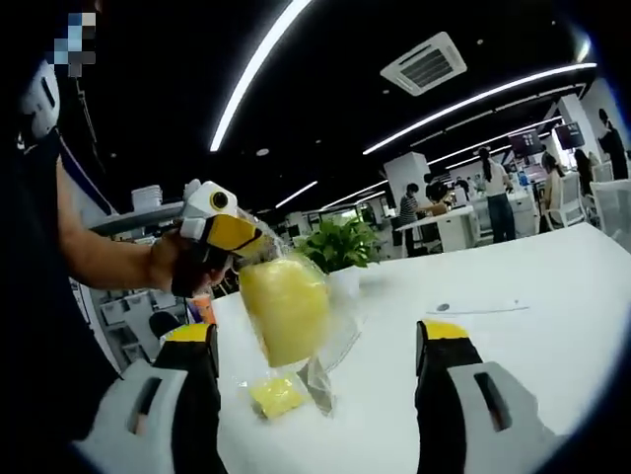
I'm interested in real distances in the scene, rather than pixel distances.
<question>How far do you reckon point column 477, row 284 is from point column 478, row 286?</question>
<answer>1.8 cm</answer>
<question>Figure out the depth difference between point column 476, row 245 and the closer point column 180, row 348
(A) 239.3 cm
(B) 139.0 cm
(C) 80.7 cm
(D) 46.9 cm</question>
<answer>A</answer>
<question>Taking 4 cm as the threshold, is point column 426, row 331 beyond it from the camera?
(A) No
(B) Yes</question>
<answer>B</answer>
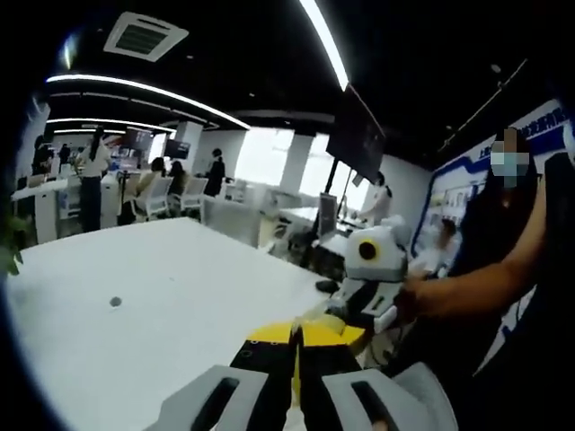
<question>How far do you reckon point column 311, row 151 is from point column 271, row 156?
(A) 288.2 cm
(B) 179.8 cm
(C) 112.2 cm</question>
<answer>C</answer>
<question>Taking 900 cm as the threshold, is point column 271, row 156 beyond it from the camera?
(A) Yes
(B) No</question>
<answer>B</answer>
